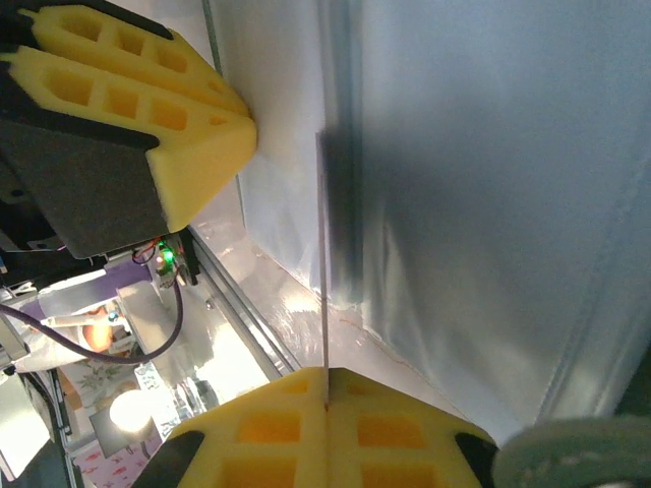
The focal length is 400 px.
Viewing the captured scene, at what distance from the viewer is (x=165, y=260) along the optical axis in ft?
1.396

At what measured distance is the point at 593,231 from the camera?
6.3cm

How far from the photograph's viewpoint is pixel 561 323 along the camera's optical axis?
0.073m

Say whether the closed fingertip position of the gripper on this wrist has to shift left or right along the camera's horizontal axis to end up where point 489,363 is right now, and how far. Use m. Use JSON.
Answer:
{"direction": "right", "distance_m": 0.037}

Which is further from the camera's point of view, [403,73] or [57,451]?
[57,451]

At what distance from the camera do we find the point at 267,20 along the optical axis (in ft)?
0.354

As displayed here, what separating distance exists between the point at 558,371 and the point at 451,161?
4.6 cm

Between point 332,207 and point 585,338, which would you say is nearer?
point 585,338

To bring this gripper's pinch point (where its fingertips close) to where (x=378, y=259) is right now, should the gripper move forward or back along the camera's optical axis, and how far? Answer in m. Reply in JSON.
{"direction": "forward", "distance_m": 0.019}

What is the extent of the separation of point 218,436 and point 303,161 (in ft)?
0.259

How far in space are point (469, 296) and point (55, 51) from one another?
0.123 metres

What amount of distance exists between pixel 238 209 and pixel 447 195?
0.146 meters

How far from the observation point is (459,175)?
78mm

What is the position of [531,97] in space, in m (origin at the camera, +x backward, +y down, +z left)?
(-0.061, -0.023, -0.032)

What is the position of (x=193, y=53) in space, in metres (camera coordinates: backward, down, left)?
(-0.130, -0.062, 0.042)

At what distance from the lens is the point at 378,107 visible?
0.089 metres

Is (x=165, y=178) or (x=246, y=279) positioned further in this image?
(x=246, y=279)

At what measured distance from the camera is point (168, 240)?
1.285 feet

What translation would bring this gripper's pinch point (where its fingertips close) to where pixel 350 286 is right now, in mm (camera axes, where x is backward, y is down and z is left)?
(-32, -20, -7)

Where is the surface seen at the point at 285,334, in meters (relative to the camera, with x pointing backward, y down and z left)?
(-0.229, 0.052, 0.022)

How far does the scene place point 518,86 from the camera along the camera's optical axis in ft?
0.202

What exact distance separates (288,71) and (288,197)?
0.139 feet

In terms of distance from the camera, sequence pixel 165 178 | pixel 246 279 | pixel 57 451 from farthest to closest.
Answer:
pixel 57 451, pixel 246 279, pixel 165 178

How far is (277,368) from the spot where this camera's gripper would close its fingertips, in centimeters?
19.4

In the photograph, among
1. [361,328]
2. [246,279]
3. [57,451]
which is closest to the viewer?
[361,328]

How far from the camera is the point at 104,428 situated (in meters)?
2.797

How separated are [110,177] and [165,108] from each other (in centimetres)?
2.5
